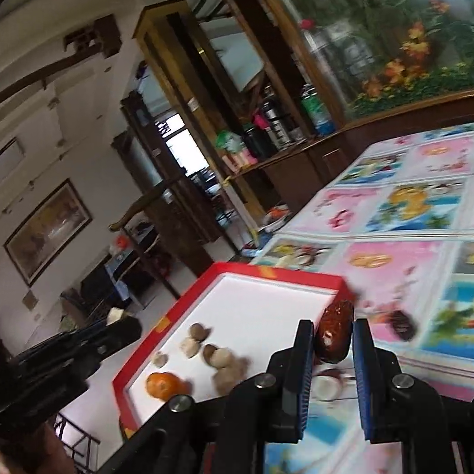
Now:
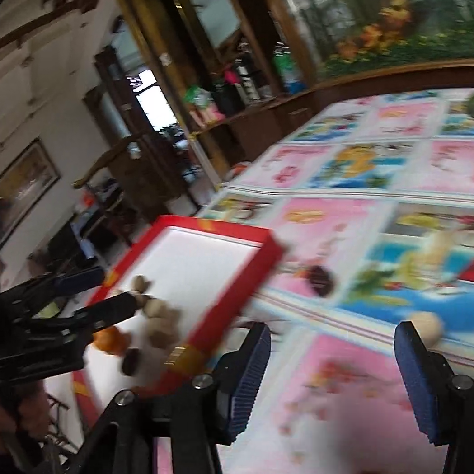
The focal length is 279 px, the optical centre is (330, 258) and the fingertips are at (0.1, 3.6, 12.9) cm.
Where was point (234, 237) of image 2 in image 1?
[298, 284]
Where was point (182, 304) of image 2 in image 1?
[249, 352]
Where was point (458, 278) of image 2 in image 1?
out of view
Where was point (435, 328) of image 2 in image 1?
out of view
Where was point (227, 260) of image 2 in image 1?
[295, 307]
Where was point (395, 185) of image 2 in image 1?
[455, 224]
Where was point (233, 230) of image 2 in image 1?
[296, 277]
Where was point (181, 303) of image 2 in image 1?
[247, 351]
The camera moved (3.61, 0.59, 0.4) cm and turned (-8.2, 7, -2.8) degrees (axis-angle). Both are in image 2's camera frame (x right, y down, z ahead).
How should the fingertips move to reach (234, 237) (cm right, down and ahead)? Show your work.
In image 1: (298, 284)
Lens distortion: too large to triangulate
Estimated depth ≈ 29.8 cm
Right of the camera ≈ -10.7 cm
Down from the camera ≈ -2.3 cm
Offset = (right, down, depth) − fingertips = (-10.7, -2.3, 29.8) − (0.1, 3.6, 12.9) = (-10.8, -5.9, 16.9) cm
If I closed now, would that point be between the fingertips? no
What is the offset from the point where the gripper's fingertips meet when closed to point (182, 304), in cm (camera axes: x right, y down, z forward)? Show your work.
In image 1: (249, 352)
Lens distortion: too large to triangulate
Estimated depth ≈ 25.8 cm
Right of the camera ≈ -15.4 cm
Down from the camera ≈ 4.8 cm
Offset = (right, down, depth) − fingertips = (-15.4, 4.8, 25.8) − (0.1, 3.6, 12.9) = (-15.5, 1.2, 12.9) cm
If I closed now, would that point be between the fingertips? no
